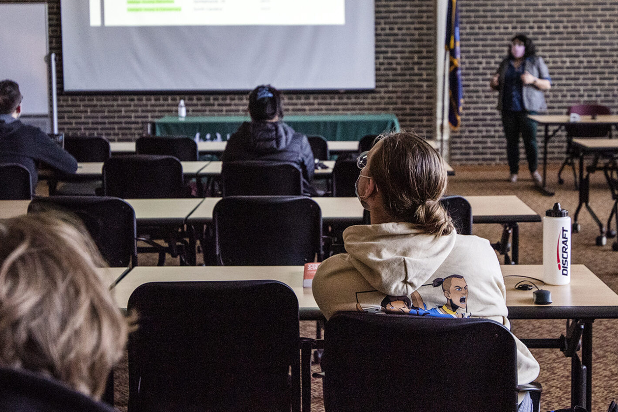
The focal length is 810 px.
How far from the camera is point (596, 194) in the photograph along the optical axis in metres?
7.96

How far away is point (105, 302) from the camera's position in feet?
2.66

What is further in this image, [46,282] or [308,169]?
[308,169]

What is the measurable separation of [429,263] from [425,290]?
0.07m

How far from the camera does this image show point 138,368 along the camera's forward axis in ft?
6.76

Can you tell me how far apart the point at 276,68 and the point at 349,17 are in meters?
1.02

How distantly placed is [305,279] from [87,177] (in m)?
2.88

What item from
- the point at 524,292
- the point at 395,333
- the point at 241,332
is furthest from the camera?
the point at 524,292

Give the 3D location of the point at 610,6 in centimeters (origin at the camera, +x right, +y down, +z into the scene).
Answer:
(353, -234, 929)

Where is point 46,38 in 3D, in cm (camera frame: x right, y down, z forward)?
(-286, -183, 883)

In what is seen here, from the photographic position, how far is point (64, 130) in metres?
9.52

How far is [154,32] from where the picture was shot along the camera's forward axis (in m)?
9.17

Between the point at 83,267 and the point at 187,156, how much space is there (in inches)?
199

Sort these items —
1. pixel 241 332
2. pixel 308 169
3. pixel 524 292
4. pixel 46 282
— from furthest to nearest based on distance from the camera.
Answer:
1. pixel 308 169
2. pixel 524 292
3. pixel 241 332
4. pixel 46 282

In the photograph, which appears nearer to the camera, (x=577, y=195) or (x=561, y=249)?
(x=561, y=249)

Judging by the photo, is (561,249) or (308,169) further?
(308,169)

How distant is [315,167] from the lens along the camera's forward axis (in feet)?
16.6

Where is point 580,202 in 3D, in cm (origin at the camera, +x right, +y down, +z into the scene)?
(219, -3, 652)

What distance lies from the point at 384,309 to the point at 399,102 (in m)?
7.82

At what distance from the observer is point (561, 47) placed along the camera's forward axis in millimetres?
9376

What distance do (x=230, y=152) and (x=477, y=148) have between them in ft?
18.5

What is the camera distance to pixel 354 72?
9.29 meters

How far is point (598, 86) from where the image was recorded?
943 centimetres
